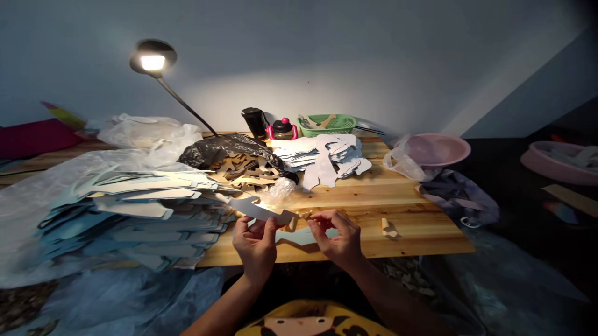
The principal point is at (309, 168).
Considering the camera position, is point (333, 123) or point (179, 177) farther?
point (333, 123)

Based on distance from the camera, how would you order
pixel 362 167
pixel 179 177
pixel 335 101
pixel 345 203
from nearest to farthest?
pixel 179 177, pixel 345 203, pixel 362 167, pixel 335 101

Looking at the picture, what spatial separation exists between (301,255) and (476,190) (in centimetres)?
67.3

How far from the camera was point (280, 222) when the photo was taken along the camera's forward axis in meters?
0.272

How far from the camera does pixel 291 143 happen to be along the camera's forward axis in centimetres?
61.1

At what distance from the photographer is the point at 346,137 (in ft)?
2.046

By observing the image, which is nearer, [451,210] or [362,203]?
[362,203]

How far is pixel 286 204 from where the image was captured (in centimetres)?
45.5

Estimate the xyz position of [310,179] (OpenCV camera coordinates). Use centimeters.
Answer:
(0.5, 5.3, 52.0)

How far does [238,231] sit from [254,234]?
1.23 inches

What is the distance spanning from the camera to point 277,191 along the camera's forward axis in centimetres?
44.0

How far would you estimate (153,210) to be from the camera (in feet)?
0.916

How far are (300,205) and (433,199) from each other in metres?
0.405

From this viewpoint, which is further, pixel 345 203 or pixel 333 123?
pixel 333 123

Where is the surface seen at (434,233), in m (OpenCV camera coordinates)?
(0.328, 0.228, 0.387)

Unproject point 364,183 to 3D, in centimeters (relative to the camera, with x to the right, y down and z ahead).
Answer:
(20.1, 7.3, 53.5)

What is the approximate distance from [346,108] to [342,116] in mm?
65

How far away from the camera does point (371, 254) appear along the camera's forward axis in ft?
1.138

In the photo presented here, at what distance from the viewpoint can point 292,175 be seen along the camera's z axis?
442 millimetres

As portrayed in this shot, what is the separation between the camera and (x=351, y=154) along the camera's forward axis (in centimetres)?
58.6

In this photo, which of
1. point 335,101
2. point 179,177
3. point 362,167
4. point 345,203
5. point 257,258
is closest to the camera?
point 257,258

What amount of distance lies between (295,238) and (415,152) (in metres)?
0.834

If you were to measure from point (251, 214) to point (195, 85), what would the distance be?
804mm
